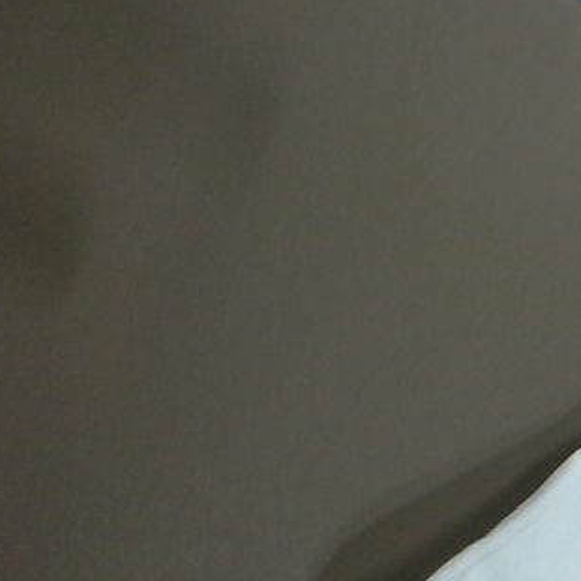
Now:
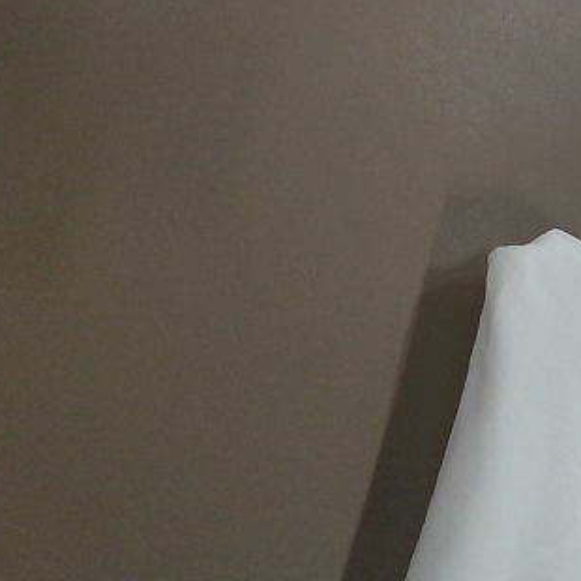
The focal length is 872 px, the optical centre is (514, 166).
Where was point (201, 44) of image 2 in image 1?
out of view
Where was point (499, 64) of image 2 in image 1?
out of view
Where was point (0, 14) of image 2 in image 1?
out of view
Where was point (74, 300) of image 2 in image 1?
out of view
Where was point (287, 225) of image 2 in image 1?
out of view
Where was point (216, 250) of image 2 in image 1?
out of view
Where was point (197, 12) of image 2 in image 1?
out of view
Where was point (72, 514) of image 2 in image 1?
out of view
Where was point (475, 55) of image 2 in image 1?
out of view
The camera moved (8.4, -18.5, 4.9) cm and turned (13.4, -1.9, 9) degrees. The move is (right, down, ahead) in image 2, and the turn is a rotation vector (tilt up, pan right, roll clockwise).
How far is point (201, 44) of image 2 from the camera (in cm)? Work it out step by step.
Same point in image 1: out of view, so can't triangulate
Depth by eye ~ 27.9 cm
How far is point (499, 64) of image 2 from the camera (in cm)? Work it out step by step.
Same point in image 1: out of view, so can't triangulate
Depth by eye ~ 34.6 cm
